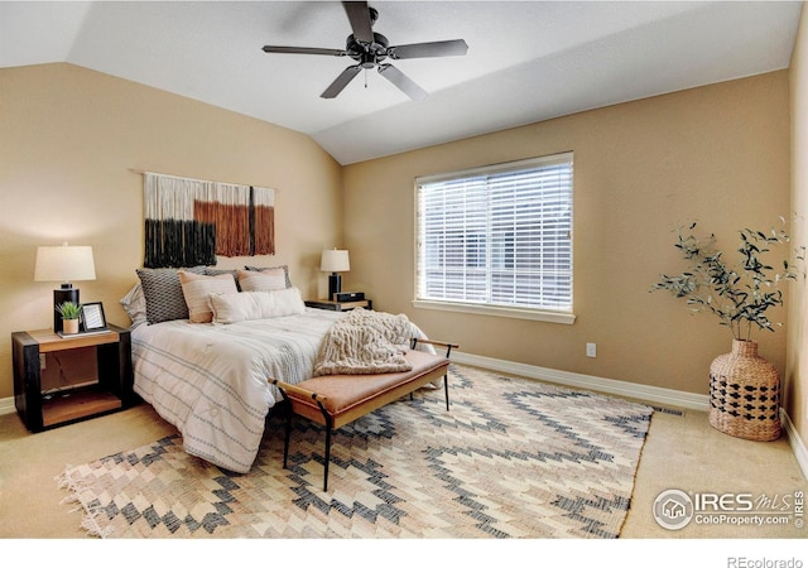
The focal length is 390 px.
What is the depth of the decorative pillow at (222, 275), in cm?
382.6
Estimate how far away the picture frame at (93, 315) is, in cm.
304.1
